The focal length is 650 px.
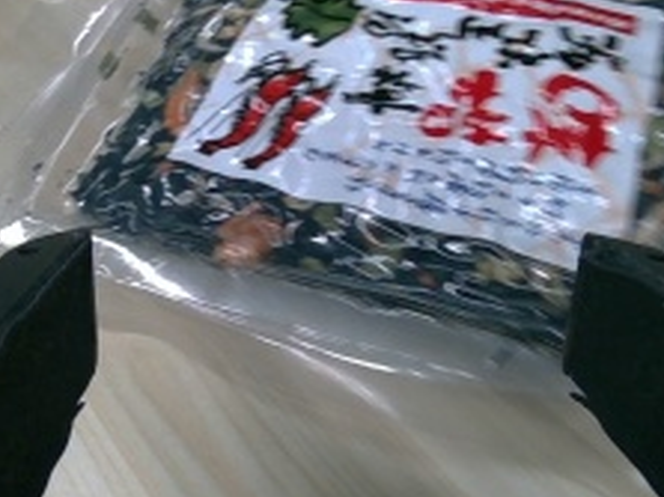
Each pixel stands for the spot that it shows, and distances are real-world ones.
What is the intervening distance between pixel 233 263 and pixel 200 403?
3.6 centimetres

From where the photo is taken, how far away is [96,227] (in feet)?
0.576

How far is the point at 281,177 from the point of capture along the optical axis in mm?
173

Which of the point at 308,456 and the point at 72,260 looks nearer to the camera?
the point at 72,260

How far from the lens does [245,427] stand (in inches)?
6.13

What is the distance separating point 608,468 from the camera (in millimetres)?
147

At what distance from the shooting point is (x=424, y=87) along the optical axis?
0.182 metres

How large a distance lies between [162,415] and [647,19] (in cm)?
17.3

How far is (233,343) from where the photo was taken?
16.6 cm

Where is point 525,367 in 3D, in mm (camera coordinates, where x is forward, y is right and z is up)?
(153, 43, -27)

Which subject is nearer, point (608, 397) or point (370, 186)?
point (608, 397)

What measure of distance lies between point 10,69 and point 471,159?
0.171 metres

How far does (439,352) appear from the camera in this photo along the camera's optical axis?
0.521 ft

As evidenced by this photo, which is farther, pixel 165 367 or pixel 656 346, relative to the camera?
pixel 165 367

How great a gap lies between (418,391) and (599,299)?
70 mm

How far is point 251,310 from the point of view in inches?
6.26

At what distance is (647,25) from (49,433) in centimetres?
18.9

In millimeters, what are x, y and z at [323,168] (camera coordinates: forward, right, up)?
(173, -3, 22)

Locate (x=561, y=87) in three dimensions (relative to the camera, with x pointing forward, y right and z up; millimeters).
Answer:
(178, 61, 43)

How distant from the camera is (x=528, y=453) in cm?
14.9

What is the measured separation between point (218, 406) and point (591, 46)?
5.53 inches
